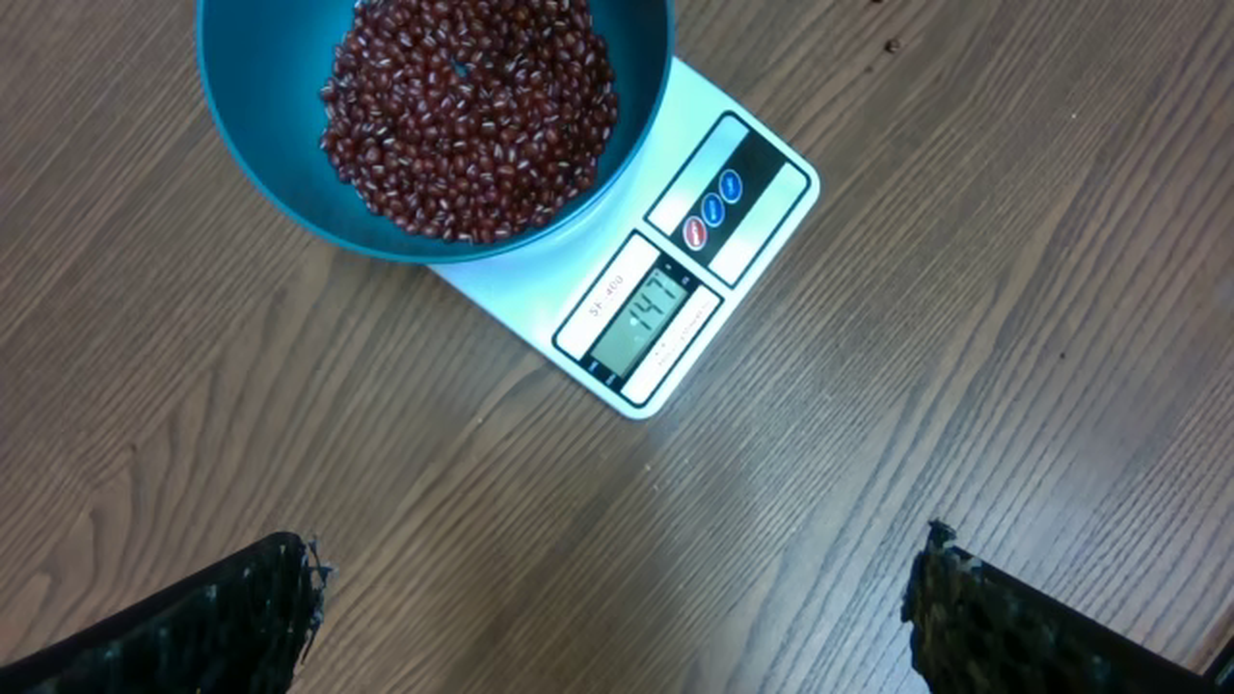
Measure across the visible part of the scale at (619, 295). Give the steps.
Real size ~ 15.1 cm
Opposite edges: (539, 349), (729, 99)
Apparent size = sqrt((729 - 539)**2 + (349 - 99)**2) = 314 px
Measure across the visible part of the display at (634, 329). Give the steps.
Real size ~ 5.2 cm
Opposite edges: (606, 367), (671, 281)
Apparent size = sqrt((671 - 606)**2 + (367 - 281)**2) = 108 px
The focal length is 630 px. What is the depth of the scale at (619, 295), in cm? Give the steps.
Depth = focal length * real size / apparent size = 630 * 15.1 / 314 = 30.3 cm
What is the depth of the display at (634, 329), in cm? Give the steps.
Depth = focal length * real size / apparent size = 630 * 5.2 / 108 = 30.3 cm
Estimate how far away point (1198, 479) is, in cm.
31.8
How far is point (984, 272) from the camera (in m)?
0.321
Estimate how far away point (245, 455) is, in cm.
31.3
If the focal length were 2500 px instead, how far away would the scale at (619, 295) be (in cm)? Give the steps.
Depth = focal length * real size / apparent size = 2500 * 15.1 / 314 = 120.2 cm
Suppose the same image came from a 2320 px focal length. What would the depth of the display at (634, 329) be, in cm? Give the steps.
Depth = focal length * real size / apparent size = 2320 * 5.2 / 108 = 111.7 cm
